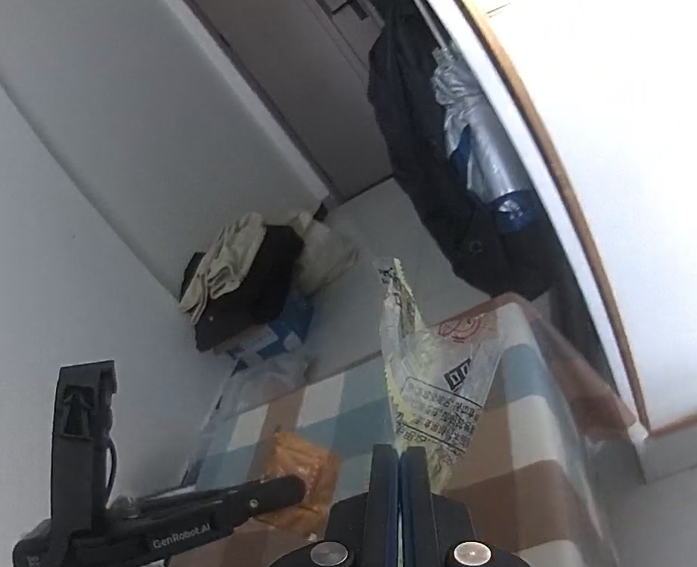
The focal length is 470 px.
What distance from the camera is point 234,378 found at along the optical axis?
151.0 centimetres

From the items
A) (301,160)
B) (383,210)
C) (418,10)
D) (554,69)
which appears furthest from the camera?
(301,160)

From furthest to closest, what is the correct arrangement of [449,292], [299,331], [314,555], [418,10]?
1. [299,331]
2. [449,292]
3. [418,10]
4. [314,555]

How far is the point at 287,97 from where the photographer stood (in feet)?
8.553

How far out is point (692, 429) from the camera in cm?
48.7

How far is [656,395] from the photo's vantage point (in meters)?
0.477

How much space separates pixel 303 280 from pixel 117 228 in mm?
772

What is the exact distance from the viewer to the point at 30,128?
1310mm

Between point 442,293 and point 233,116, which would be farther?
point 233,116

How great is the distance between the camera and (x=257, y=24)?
7.781 ft

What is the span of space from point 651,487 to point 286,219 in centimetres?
175.1

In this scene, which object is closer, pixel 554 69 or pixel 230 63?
pixel 554 69

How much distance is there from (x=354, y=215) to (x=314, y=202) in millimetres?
403

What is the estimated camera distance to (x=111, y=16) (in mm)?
1846

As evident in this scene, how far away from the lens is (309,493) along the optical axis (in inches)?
10.46

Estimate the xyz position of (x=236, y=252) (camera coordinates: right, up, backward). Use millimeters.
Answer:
(-374, 107, -1535)

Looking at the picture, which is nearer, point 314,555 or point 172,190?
point 314,555

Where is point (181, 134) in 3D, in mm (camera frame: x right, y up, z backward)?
(-793, 715, -2033)

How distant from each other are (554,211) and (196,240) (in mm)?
1714

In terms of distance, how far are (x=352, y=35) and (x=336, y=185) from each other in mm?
949

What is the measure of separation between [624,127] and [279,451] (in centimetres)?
36.7

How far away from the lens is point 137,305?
4.845 feet

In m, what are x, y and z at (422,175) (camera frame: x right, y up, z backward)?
(0.094, 0.140, -0.586)
